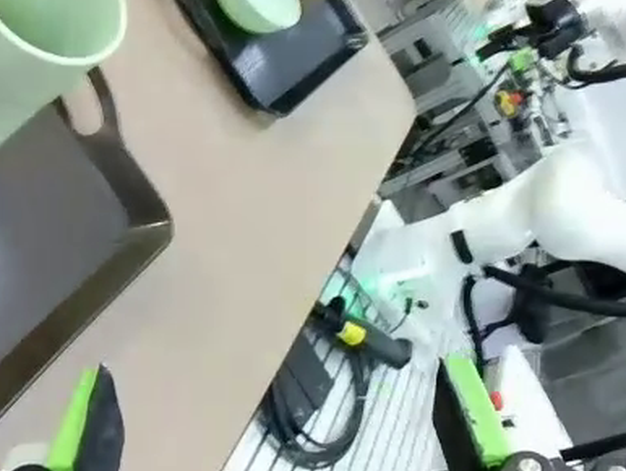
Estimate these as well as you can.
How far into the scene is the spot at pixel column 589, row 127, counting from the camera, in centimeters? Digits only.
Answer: 236.3
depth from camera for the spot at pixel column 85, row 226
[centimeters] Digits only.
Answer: 40.4
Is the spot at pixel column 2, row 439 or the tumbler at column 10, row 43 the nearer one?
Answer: tumbler at column 10, row 43
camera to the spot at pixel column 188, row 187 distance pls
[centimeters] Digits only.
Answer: 51.2
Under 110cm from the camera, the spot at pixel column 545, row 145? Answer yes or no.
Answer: No
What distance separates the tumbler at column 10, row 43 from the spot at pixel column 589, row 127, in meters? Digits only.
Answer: 2.562
